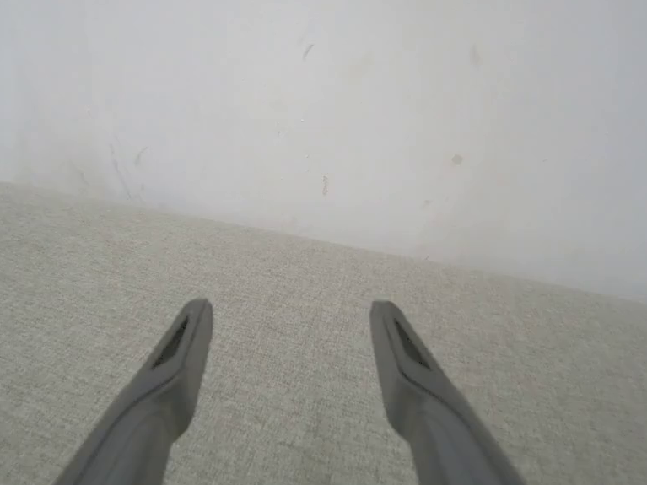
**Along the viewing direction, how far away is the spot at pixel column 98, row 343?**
It's 18.0 centimeters away.

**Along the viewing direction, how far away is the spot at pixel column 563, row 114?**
It's 36.2 centimeters away.

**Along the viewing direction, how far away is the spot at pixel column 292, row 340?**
It's 19.9 centimeters away.

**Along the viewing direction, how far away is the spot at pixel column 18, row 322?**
It's 18.5 centimeters away.

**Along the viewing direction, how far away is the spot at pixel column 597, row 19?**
It's 32.6 centimeters away.

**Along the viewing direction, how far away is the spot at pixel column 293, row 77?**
It's 40.0 centimeters away.

